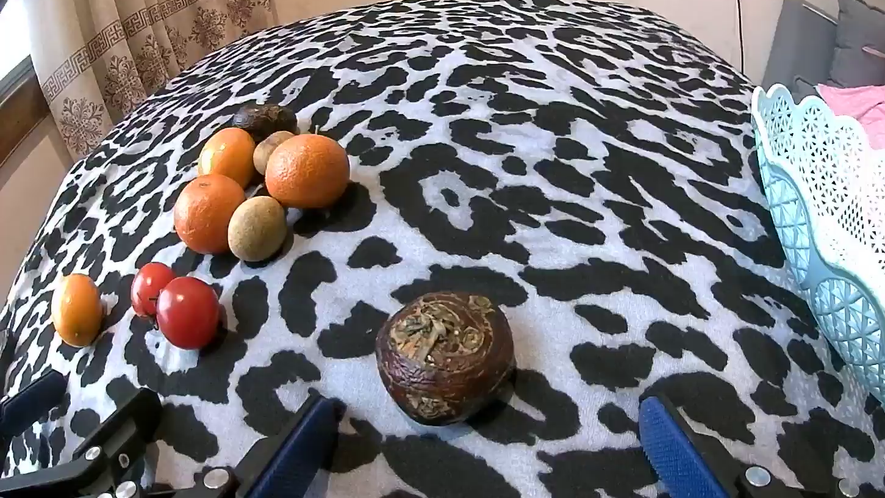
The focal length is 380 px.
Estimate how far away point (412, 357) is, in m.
0.10
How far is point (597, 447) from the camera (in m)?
0.10
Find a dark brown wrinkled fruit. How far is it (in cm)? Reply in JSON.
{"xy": [445, 355], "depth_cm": 9.8}
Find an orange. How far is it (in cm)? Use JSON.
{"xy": [306, 173], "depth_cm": 13.8}
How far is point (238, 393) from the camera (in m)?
0.11
